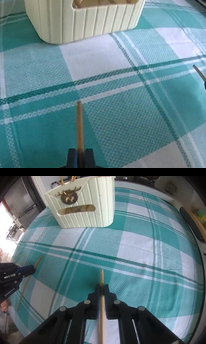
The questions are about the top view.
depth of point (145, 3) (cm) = 34.4
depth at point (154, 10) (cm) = 32.7
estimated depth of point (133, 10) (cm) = 22.5
